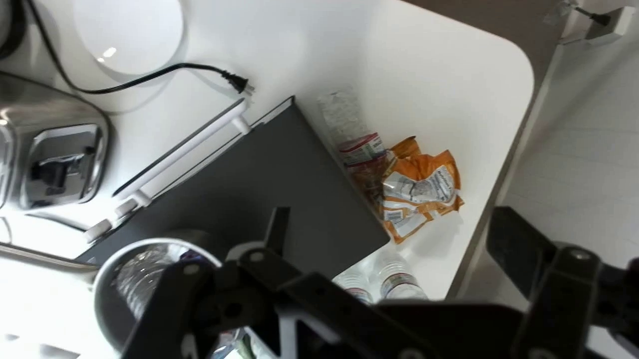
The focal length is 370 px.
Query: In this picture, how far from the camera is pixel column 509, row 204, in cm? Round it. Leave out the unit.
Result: 130
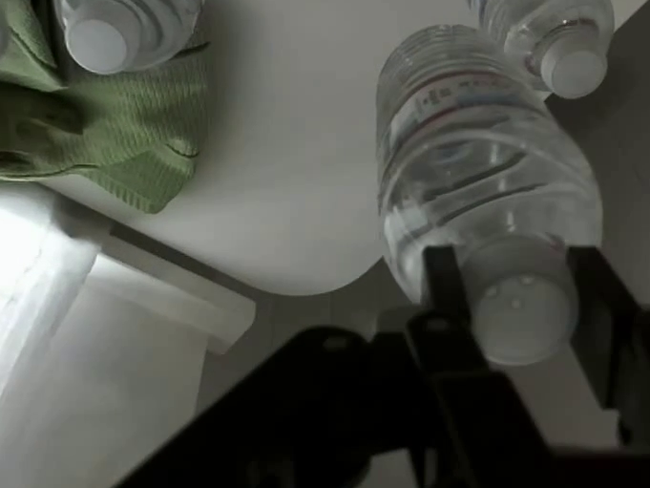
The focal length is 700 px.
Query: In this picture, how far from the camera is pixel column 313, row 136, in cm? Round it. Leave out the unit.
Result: 54
